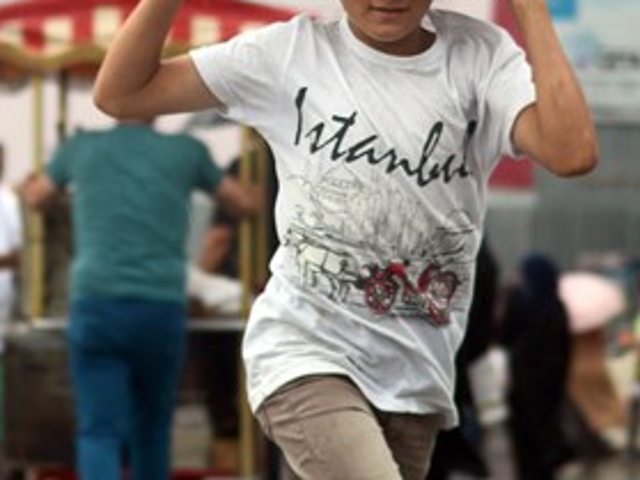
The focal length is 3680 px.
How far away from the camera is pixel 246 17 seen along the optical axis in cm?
1439

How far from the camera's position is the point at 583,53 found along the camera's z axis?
49.2 m

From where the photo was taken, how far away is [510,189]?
4965 centimetres

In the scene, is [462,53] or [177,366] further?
[177,366]

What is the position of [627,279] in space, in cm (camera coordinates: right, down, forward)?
(366, 46, 4408)

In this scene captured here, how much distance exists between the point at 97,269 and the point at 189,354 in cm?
138

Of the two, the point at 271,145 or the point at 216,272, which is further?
the point at 216,272

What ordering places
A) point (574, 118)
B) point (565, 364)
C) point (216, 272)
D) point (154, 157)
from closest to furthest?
1. point (574, 118)
2. point (154, 157)
3. point (216, 272)
4. point (565, 364)

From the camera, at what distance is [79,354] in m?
12.7

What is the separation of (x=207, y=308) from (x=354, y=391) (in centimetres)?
754

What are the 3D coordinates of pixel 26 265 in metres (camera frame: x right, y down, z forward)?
(-1.19, 0.10, 14.93)

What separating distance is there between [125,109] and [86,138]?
6.28 meters

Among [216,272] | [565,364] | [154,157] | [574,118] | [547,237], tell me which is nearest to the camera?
[574,118]

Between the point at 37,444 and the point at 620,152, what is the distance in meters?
36.1

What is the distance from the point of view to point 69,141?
1282cm

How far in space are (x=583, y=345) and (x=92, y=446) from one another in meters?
18.7

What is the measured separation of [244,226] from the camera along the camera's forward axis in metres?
14.1

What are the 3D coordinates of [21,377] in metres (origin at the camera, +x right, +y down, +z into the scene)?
(-1.10, 0.51, 13.61)

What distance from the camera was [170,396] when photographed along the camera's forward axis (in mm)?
12849

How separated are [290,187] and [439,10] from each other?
1.55ft

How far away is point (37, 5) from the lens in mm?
14554

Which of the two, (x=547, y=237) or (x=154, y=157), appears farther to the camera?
(x=547, y=237)

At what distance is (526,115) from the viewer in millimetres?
6372
